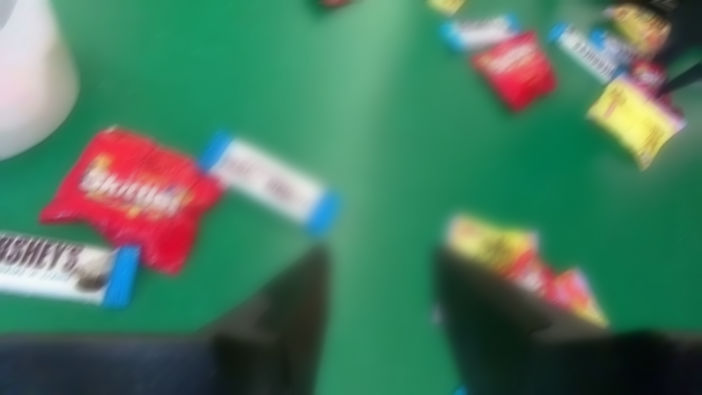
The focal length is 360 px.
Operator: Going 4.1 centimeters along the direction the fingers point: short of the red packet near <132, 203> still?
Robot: yes
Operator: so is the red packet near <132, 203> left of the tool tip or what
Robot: yes
